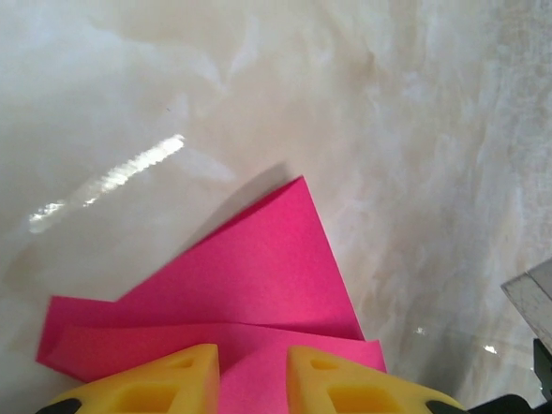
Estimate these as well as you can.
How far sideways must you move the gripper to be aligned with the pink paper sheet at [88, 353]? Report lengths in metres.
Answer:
0.035 metres left
